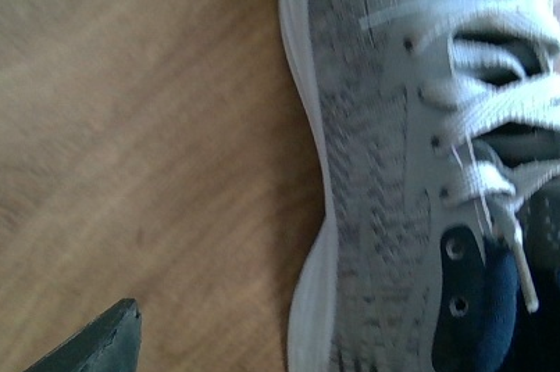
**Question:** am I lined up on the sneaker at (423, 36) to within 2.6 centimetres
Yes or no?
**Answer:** no

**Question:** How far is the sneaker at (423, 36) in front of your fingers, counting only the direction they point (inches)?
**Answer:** 3.0 inches

